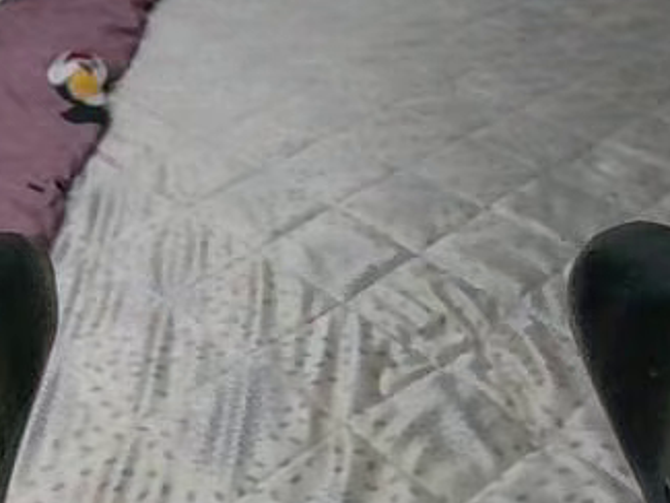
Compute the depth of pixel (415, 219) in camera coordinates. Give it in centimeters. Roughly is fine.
around 74 centimeters
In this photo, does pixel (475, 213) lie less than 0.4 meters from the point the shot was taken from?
no
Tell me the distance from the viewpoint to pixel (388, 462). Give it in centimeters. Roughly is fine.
around 53 centimeters
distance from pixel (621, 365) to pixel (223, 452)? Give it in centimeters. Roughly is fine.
around 47 centimeters
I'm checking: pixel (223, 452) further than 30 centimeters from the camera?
yes
